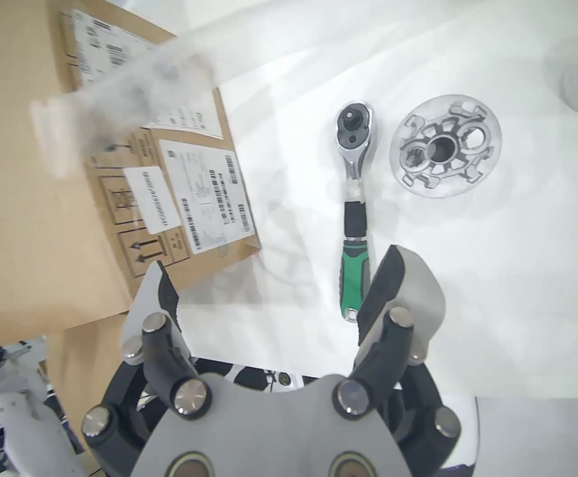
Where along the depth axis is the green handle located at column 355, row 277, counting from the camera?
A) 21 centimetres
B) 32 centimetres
A) 21 centimetres
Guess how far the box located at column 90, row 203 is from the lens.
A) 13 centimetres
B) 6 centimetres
A) 13 centimetres
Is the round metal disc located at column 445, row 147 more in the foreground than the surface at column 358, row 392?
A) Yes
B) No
B) No
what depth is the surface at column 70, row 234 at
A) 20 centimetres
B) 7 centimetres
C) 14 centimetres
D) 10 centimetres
C) 14 centimetres
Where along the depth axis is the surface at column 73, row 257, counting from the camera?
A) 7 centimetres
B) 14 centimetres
B) 14 centimetres
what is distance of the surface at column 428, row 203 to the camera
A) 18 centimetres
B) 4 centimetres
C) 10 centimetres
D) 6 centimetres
A) 18 centimetres
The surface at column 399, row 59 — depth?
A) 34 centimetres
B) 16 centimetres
B) 16 centimetres
